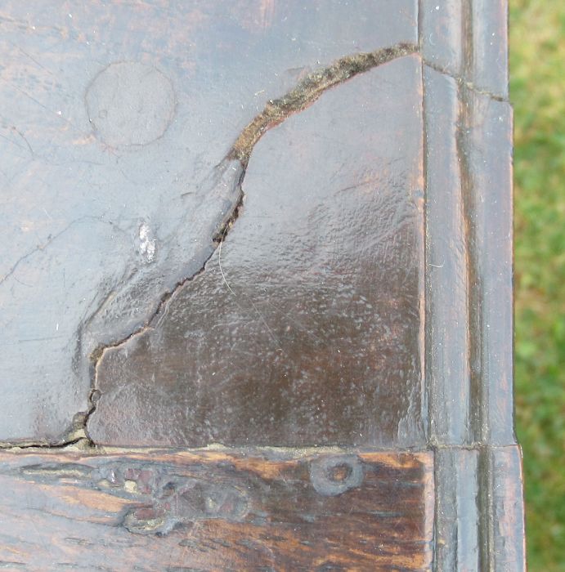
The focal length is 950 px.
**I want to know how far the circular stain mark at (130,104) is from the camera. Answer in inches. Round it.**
about 8in

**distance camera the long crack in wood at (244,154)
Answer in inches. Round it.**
about 8in

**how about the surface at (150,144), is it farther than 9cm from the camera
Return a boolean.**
true

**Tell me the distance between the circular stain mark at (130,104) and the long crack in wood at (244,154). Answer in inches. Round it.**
about 1in

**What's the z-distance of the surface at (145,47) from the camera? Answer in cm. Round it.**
about 22cm

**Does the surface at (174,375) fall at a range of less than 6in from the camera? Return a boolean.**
false

